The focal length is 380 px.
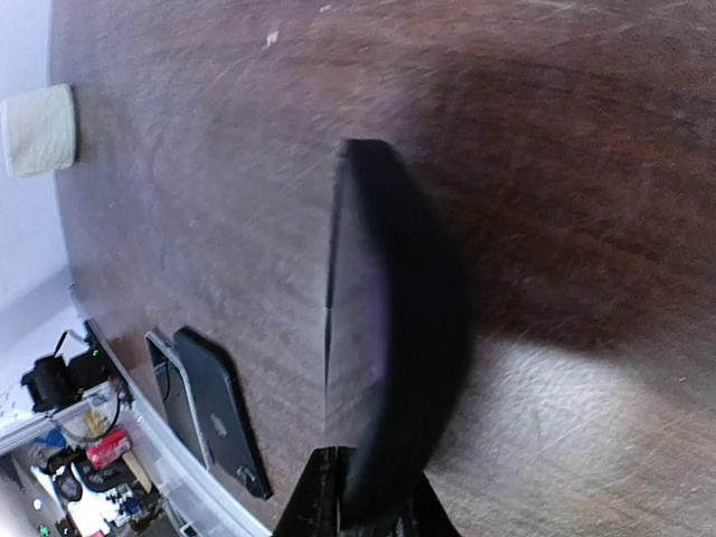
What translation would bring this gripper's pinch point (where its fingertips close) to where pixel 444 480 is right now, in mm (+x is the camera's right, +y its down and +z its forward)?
(33, 36, 49)

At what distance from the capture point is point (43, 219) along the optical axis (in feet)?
1.653

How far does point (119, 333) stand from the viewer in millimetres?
407

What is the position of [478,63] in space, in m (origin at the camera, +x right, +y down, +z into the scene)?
(0.030, -0.054, 0.088)

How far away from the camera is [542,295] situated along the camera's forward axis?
9.7 centimetres

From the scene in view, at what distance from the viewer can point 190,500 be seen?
515 millimetres

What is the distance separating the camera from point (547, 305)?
9.7cm

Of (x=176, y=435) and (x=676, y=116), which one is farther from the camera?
(x=176, y=435)

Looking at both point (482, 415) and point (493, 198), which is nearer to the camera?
point (493, 198)

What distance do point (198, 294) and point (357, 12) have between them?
0.600 ft

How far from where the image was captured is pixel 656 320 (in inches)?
3.09

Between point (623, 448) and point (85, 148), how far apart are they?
473 millimetres

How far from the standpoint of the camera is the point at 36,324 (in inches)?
22.25

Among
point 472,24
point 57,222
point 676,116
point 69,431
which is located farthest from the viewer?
point 69,431

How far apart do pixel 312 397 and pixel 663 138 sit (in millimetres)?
174

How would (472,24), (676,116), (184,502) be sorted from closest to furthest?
(676,116) → (472,24) → (184,502)

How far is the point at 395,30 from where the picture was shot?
0.321 ft

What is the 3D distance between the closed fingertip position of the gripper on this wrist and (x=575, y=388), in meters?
0.065

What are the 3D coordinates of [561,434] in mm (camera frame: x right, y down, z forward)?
(64, 55, 104)

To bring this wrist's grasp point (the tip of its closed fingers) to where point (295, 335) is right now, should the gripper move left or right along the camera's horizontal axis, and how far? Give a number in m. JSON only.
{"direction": "left", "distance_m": 0.032}

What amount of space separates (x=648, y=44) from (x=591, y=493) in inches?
5.49

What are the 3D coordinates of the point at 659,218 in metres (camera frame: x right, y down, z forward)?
(0.072, -0.011, 0.072)

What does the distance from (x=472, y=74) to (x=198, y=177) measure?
0.148 m

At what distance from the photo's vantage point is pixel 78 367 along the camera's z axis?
1.581 feet

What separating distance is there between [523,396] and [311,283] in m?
0.090

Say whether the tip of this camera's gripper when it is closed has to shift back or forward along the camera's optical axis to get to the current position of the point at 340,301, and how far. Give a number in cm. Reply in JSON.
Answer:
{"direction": "forward", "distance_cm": 4.2}

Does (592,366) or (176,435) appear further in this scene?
(176,435)
